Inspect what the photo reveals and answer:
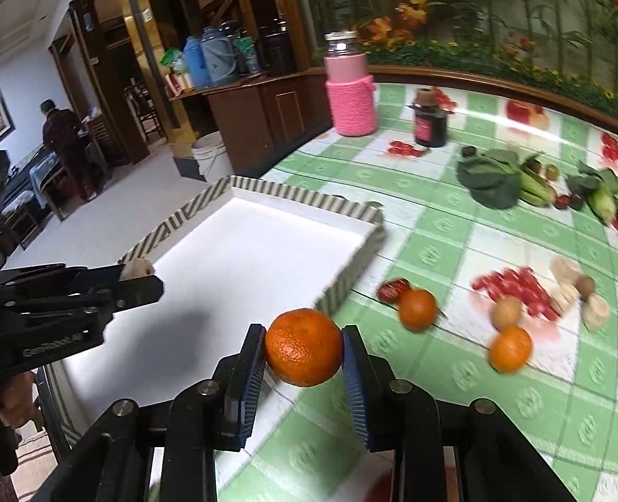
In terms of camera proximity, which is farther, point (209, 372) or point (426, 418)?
point (209, 372)

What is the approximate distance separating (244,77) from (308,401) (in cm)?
163.1

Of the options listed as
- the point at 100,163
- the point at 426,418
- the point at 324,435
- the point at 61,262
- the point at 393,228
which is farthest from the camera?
the point at 100,163

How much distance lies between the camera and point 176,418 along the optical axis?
0.059 metres

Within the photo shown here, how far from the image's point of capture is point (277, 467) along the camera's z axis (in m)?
0.146

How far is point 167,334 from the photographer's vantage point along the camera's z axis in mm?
236

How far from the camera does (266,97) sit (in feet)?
4.305

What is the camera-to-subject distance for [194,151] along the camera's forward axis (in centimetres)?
179.9

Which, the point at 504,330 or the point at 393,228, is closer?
the point at 504,330

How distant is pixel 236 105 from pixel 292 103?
0.314m

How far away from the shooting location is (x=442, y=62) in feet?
3.076

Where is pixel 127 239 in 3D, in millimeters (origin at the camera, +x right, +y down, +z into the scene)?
(-1307, -87, 1786)

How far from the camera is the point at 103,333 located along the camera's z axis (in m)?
0.112

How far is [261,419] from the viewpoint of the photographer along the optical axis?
0.567ft

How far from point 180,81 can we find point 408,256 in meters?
1.957

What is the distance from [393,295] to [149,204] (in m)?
2.369

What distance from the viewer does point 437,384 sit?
171mm

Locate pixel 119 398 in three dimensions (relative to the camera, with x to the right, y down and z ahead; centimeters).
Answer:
(-16.6, 12.9, 18.9)

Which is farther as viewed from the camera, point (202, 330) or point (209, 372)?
point (202, 330)

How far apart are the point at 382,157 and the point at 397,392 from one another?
38.6 cm

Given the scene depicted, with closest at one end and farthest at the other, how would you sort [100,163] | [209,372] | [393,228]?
[209,372]
[393,228]
[100,163]

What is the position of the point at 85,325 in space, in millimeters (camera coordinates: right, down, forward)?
(-105, 35, 102)

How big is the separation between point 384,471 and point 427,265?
177 millimetres
